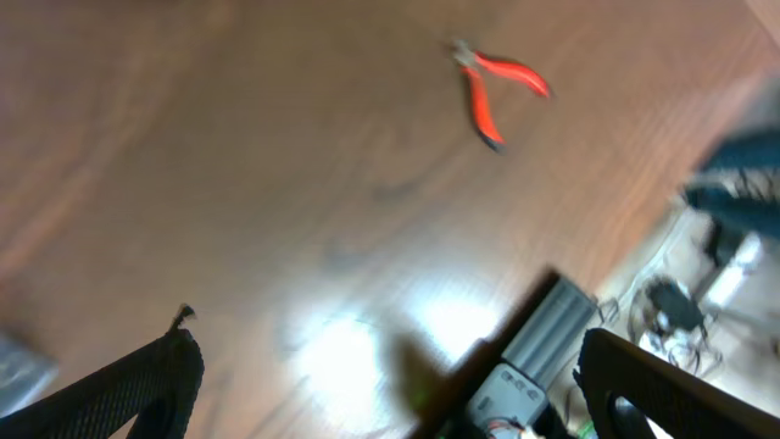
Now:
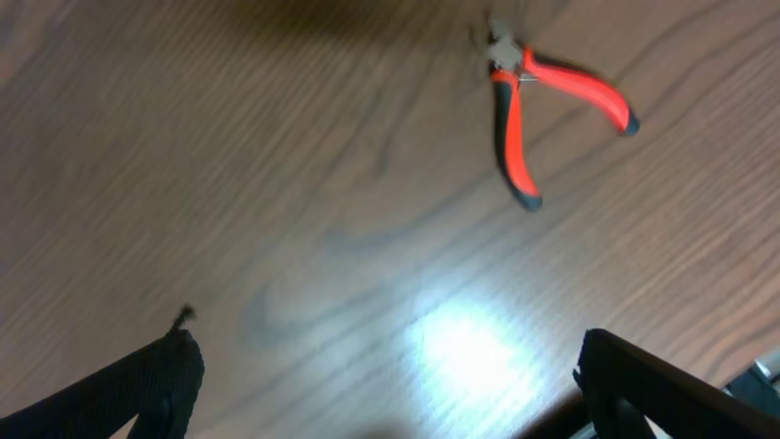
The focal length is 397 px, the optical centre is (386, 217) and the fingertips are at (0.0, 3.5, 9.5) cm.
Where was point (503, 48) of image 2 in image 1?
[462, 52]
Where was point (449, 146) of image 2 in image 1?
[440, 120]
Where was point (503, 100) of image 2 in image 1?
[469, 83]
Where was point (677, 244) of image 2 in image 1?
[587, 162]
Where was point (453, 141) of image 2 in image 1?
[442, 116]
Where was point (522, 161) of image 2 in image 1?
[489, 120]
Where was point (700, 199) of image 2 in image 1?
[594, 131]
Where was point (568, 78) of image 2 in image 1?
[506, 68]
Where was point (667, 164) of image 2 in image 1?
[573, 113]
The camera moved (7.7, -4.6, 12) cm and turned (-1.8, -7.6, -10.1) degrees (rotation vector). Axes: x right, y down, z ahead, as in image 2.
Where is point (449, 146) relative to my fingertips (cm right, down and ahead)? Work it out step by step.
In image 1: (440, 120)
Lens distortion: small
Corrected for the turn = (440, 120) rotated by (1.8, 7.6, 10.1) degrees = (514, 120)
Shift in x = 514 - 449 = 65 px
Pixels from centre = 514 - 386 = 128 px
Depth = (focal length * move right - pixels from centre * move ahead) / shift = (397 * 7.7 - 128 * 12) / 65 = (3056.9 - 1536) / 65 = 1520.9 / 65 = 23.4 cm
Right of the camera = (x - centre x) * depth / focal length = (449 - 386) * 23.4 / 397 = 3.7 cm
Down from the camera = (y - centre y) * depth / focal length = (146 - 217) * 23.4 / 397 = -4.2 cm
From the fingertips = (right, down, depth) - fingertips = (3.7, -4.2, 23.4) - (0.0, 3.5, 9.5) = (3.7, -7.7, 13.9) cm
Between the fingers? no
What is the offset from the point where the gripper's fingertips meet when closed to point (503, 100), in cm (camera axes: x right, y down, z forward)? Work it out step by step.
In image 1: (469, 83)
Lens distortion: small
Corrected for the turn = (469, 83) rotated by (1.8, 7.6, 10.1) degrees = (552, 85)
Shift in x = 552 - 503 = 49 px
Pixels from centre = 552 - 386 = 166 px
Depth = (focal length * move right - pixels from centre * move ahead) / shift = (397 * 7.7 - 166 * 12) / 49 = (3056.9 - 1992) / 49 = 1064.9 / 49 = 21.7 cm
Right of the camera = (x - centre x) * depth / focal length = (503 - 386) * 21.7 / 397 = 6.4 cm
Down from the camera = (y - centre y) * depth / focal length = (100 - 217) * 21.7 / 397 = -6.4 cm
From the fingertips = (right, down, depth) - fingertips = (6.4, -6.4, 21.7) - (0.0, 3.5, 9.5) = (6.4, -9.9, 12.2) cm
Between the fingers? no
